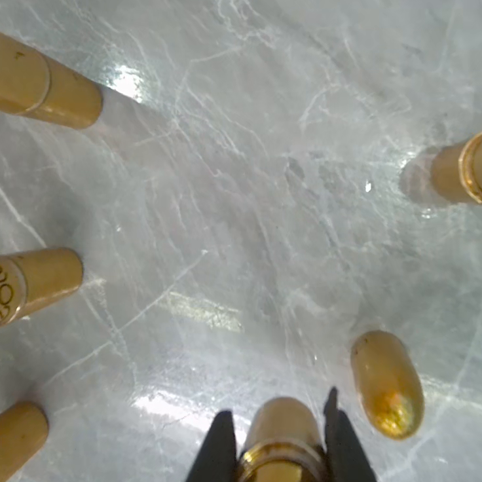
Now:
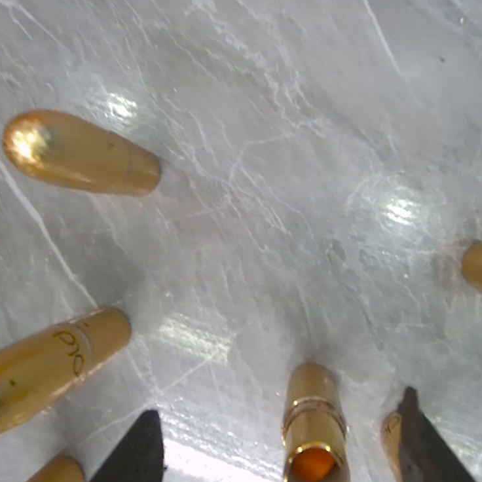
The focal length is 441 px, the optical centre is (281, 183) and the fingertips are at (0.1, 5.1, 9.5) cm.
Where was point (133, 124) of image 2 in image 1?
[69, 52]
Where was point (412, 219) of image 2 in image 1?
[374, 128]
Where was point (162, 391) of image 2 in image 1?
[120, 329]
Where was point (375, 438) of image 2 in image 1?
[344, 364]
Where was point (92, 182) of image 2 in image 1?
[4, 98]
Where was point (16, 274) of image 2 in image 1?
out of view
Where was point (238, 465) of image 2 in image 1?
[202, 400]
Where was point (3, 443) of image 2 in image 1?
out of view
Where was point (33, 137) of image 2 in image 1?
out of view
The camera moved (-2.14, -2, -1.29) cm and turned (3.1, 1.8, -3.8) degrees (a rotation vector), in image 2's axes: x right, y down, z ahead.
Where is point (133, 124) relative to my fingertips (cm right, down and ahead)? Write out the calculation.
Same point in image 1: (69, 52)
Lens distortion: small
Corrected for the turn = (69, 52) rotated by (-3.1, -1.8, 3.8) degrees = (64, 62)
Shift in x = 64 − 133 = -69 px
Pixels from centre = 64 − 281 = -217 px
Depth = (focal length × move right − pixels from centre × move ahead) ÷ shift = (441 × (-2.14) − (-217) × (-1.29)) ÷ (-69) = (-943.74 − 279.93) ÷ (-69) = -1223.67 ÷ (-69) = 17.7 cm
Right of the camera ≈ -6.0 cm
Down from the camera ≈ -2.2 cm
Offset = (right, down, depth) − fingertips = (-6.0, -2.2, 17.7) − (0.1, 5.1, 9.5) = (-6.1, -7.3, 8.2) cm
Between the fingers? no
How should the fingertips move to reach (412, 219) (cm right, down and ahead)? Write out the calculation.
Same point in image 1: (374, 128)
Lens distortion: small, but non-square pixels can throw off triangulation
Depth by eye ≈ 16.8 cm
Right of the camera = (x − centre x) × depth ÷ focal length = (412 − 281) × 16.8 ÷ 441 = 5.0 cm
Down from the camera = (y − centre y) × depth ÷ focal length = (219 − 183) × 16.8 ÷ 441 = 1.4 cm
Offset = (right, down, depth) − fingertips = (5.0, 1.4, 16.8) − (0.1, 5.1, 9.5) = (4.9, -3.7, 7.3) cm
Between the fingers? no
